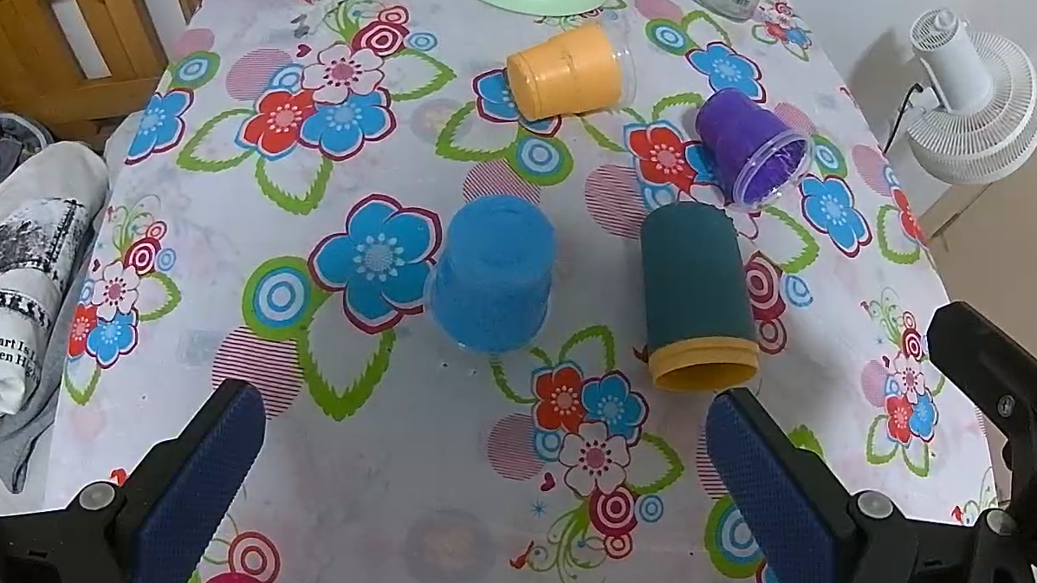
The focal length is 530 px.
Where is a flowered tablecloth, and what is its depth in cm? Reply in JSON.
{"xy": [391, 502], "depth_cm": 25.6}
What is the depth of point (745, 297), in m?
0.285
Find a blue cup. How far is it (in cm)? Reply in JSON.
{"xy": [492, 275], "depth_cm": 24.7}
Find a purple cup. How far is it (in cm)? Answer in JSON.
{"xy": [750, 145], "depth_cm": 34.1}
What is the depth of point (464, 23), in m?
0.473
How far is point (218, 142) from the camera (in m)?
0.377
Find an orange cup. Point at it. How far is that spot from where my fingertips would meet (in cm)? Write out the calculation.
Where the fingertips would meet: at (480, 368), depth ≈ 13.1 cm
Orange cup: at (568, 69), depth ≈ 36.9 cm
Ahead = object depth − fingertip depth = 36.9 − 13.1 = 23.8 cm
Right of the fingertips ≈ 6.3 cm
Down from the fingertips ≈ -15.0 cm
Distance = √(ahead² + right² + down²) = √(23.8² + 6.3² + (-15.0)²) = 28.8 cm
